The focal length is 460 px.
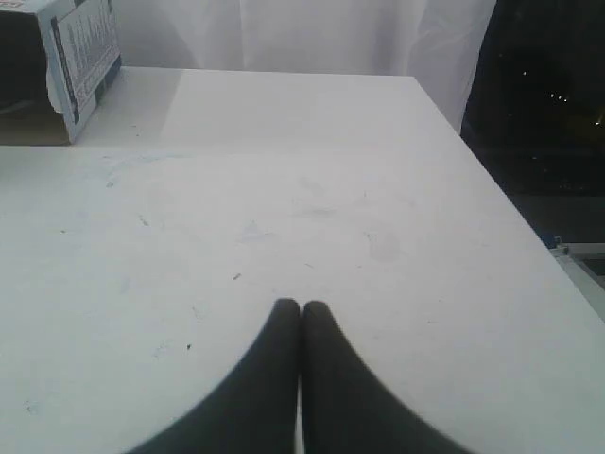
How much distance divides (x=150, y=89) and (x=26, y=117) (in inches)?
7.33

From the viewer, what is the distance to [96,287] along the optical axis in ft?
1.109

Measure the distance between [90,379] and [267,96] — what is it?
0.438 m

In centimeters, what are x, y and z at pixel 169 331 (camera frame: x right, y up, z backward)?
(-8.7, -8.2, -30.9)

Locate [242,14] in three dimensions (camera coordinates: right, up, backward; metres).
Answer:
(-0.086, 0.282, -0.688)

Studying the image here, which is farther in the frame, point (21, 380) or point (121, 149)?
point (121, 149)

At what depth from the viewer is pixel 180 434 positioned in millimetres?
64

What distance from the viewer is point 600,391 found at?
0.935ft

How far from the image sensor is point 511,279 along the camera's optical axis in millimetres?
362

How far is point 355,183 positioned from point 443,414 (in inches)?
9.56

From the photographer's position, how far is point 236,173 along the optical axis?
469 mm

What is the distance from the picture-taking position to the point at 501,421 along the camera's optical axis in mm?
267

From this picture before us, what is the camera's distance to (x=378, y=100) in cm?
63.6

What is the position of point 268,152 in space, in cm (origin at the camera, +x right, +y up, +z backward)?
(-3.5, 5.9, -50.7)

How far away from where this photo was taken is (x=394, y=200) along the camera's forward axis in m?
0.444

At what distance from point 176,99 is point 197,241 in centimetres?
29.0

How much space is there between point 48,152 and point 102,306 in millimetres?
238

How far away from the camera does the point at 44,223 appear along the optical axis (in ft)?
1.291

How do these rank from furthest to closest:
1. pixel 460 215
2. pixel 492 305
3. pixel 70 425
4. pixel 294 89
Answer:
pixel 294 89
pixel 460 215
pixel 492 305
pixel 70 425

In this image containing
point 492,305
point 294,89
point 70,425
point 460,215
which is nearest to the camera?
point 70,425

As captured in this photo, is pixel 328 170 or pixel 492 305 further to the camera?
pixel 328 170

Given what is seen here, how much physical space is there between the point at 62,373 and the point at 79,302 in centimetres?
5.7

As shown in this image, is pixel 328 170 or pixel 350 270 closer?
pixel 350 270
